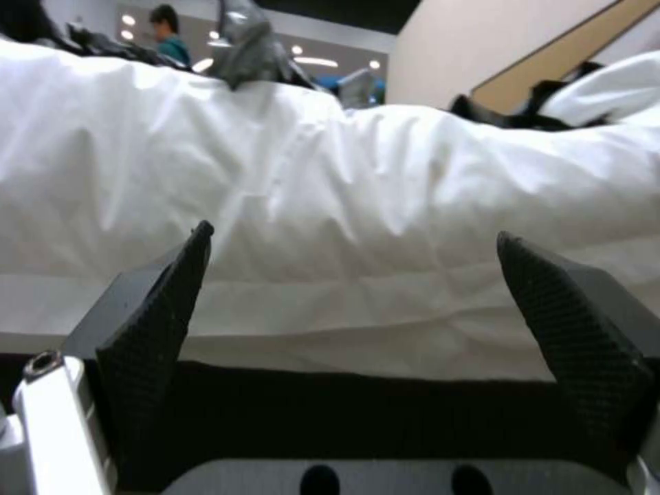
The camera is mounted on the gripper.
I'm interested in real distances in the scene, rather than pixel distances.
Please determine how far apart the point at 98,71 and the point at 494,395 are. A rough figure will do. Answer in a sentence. Between the point at 98,71 and the point at 494,395, the distance is 0.46 m.
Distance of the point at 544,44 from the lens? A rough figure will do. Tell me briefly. The point at 544,44 is at a depth of 1.38 m.
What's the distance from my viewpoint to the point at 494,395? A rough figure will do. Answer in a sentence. The camera sees the point at 494,395 at a depth of 0.38 m.
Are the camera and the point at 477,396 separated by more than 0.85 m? No.
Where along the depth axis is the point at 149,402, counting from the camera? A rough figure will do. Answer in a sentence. The image puts the point at 149,402 at a depth of 0.09 m.
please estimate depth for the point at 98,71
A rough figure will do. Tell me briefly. The depth of the point at 98,71 is 0.27 m.
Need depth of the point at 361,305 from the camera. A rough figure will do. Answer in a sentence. The image puts the point at 361,305 at a depth of 0.30 m.
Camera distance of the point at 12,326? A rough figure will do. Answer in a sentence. The point at 12,326 appears at a camera distance of 0.25 m.
